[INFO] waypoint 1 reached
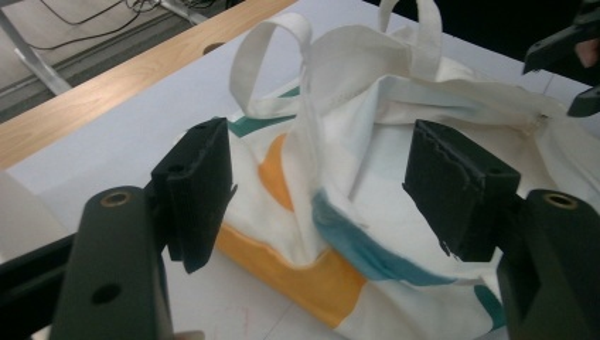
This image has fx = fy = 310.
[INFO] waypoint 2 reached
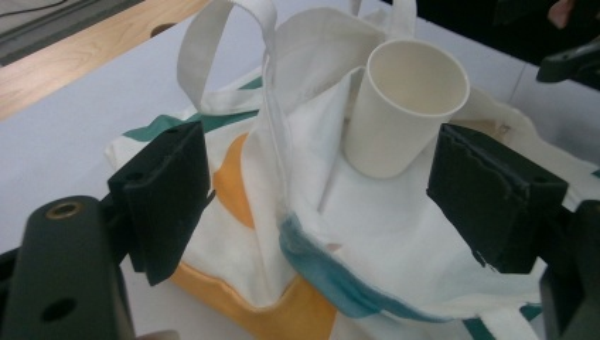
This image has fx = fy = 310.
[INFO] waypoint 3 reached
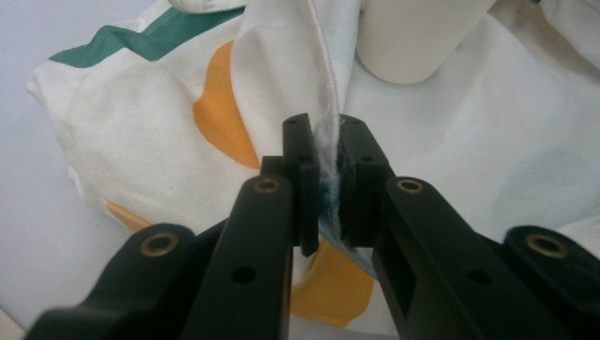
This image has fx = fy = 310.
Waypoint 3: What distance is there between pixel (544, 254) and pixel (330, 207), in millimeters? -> About 55mm, straight-line.
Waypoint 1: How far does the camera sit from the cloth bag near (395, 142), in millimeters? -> That's 337mm.
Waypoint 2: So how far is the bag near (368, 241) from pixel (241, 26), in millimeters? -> That's roughly 314mm.
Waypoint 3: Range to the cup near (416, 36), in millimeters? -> Maybe 178mm.
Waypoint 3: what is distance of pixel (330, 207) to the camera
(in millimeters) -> I'd say 99mm.
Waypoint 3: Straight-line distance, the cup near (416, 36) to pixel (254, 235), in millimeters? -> Around 166mm.
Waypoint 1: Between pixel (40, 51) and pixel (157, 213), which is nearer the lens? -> Pretty sure it's pixel (157, 213).
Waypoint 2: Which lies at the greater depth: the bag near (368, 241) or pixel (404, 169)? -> That's pixel (404, 169).
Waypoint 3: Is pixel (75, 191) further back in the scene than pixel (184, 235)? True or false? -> True.
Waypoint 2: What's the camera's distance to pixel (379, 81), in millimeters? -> Roughly 258mm.
